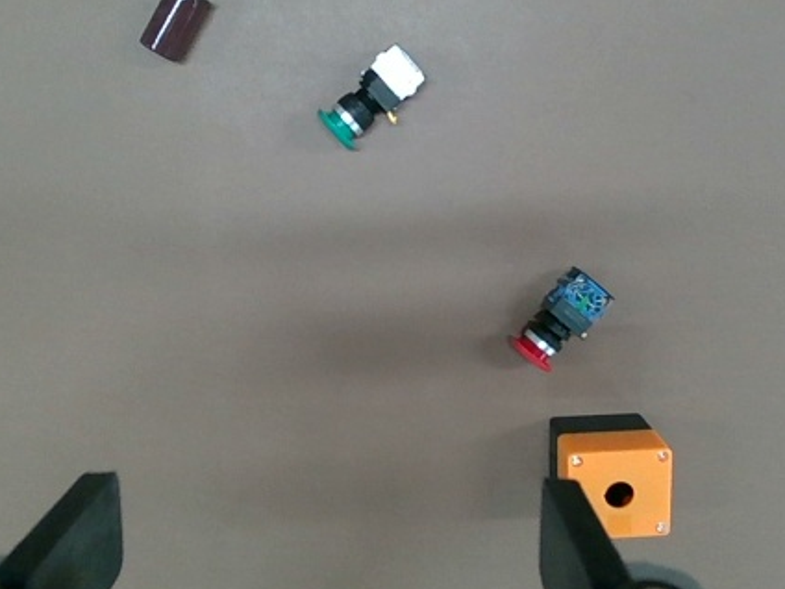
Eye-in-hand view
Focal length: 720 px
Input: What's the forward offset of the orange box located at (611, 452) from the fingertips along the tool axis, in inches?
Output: Still 13.7 in.
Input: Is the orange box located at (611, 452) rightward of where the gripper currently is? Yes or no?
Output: Yes
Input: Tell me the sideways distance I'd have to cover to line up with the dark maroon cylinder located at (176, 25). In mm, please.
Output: Something like 133 mm left.
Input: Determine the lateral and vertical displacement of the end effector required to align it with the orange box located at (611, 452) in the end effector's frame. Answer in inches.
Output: Shift 7.2 in right and 5.7 in down.
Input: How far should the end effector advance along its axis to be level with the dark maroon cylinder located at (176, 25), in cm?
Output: Close to 36.7 cm.
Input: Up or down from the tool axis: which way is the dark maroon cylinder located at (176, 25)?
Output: It's up in the gripper's frame.
